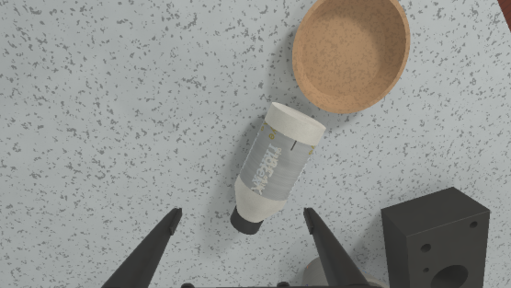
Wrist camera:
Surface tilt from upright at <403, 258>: 1°
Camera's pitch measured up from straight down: 22°
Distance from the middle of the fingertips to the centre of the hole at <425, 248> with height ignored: 208 millimeters
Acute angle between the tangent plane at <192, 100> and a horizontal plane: 0°
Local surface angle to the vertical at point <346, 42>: 90°
